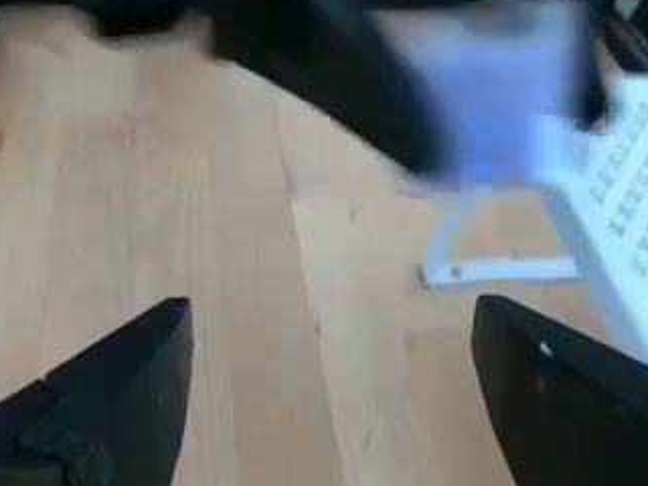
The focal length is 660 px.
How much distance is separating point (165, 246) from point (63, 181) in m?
0.078

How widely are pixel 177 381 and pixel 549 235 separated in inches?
14.39

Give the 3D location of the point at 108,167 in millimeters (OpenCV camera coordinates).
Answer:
(-134, -47, 393)

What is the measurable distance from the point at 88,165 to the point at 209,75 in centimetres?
12.0

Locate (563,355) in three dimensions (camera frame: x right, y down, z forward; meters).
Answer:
(0.029, 0.014, 0.084)

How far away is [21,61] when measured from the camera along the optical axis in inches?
17.25

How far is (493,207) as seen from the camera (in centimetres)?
42.8

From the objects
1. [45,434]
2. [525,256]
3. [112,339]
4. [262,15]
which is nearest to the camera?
[45,434]

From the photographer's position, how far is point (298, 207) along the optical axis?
40.0 cm

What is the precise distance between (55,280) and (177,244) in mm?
69

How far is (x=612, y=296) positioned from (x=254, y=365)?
0.572ft

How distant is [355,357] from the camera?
0.345 m

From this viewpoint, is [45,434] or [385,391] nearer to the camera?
[45,434]

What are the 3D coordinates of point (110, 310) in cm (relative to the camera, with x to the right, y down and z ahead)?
(-11.2, 3.5, 33.4)

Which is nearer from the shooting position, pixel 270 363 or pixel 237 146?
pixel 270 363

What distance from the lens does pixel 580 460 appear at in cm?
8.0

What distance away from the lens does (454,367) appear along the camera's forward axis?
35.1cm

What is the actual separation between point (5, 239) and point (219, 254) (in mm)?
119

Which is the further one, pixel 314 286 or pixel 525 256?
pixel 525 256

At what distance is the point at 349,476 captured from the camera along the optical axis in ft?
1.006

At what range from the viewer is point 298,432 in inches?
12.38

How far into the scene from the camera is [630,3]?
1.954 feet

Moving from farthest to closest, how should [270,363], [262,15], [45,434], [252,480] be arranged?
[270,363] > [252,480] > [262,15] > [45,434]
